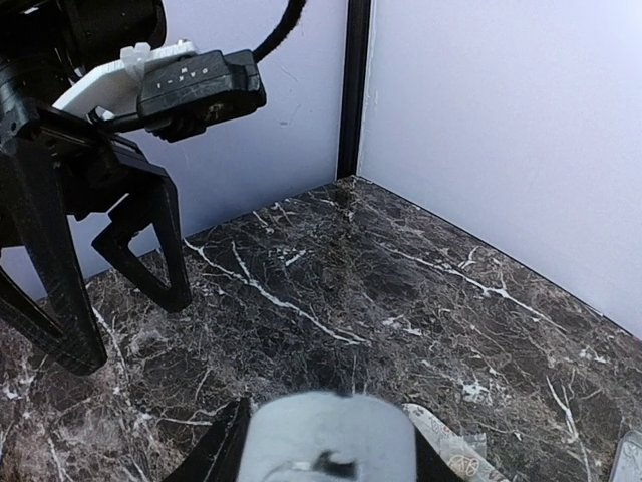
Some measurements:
Query: Tell me: the point at column 245, row 33 or the point at column 54, row 112, which is nearer the camera?
Result: the point at column 54, row 112
Query: Could you tell me how far apart the point at column 245, row 33 and the point at column 187, row 348 really are?
Result: 421 millimeters
Query: What is the distance between the camera and the point at column 89, row 269?
Result: 422 millimeters
